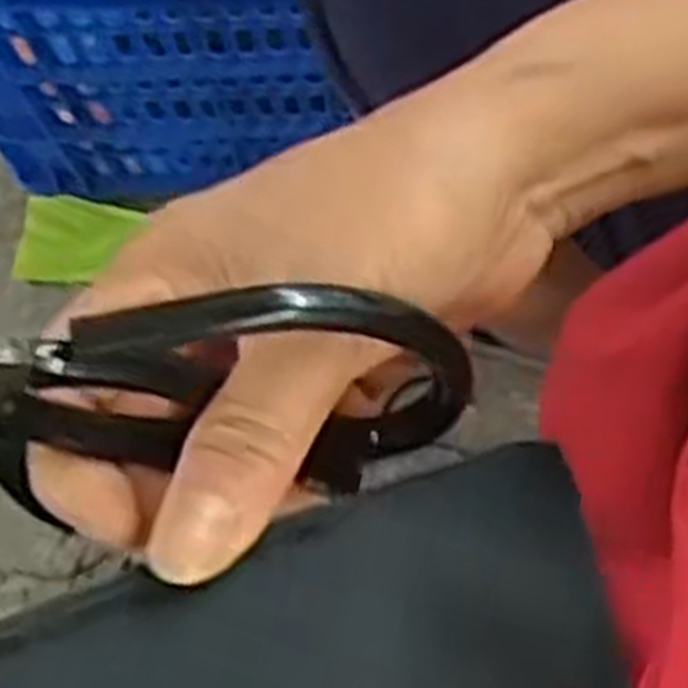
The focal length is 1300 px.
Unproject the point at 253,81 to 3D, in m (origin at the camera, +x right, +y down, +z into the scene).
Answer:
(-0.053, -0.153, 0.753)

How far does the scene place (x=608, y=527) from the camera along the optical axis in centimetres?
46.9

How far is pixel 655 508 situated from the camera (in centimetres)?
45.4

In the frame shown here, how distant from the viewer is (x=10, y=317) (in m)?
0.88

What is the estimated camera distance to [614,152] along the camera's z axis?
0.31 meters

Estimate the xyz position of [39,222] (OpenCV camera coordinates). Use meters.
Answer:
(-0.204, -0.083, 0.890)

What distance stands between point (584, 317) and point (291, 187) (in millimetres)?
203

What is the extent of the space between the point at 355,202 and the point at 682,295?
187 mm

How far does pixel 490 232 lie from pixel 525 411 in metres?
0.59

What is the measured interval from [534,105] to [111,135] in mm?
573

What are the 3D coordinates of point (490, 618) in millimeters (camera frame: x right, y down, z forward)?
(32, 58, 287)

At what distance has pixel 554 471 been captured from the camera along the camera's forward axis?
0.29 metres

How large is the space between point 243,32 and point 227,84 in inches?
2.25

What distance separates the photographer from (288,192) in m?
0.29

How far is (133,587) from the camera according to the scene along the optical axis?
26.5cm

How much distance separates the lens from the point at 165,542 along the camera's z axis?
264 mm

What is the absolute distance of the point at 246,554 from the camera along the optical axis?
10.62 inches

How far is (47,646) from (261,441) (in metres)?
0.05
